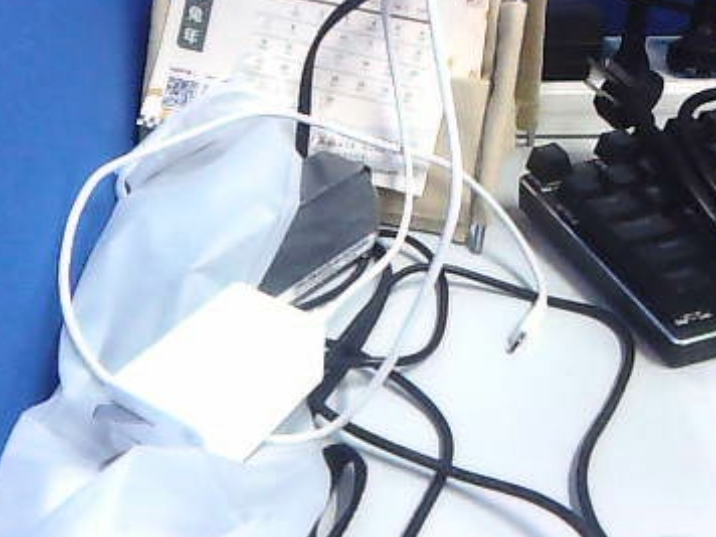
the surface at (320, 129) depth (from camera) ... 45 cm
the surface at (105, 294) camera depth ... 36 cm
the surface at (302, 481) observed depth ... 27 cm
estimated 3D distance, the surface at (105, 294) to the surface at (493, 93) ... 21 cm
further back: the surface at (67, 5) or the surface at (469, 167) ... The surface at (469, 167)
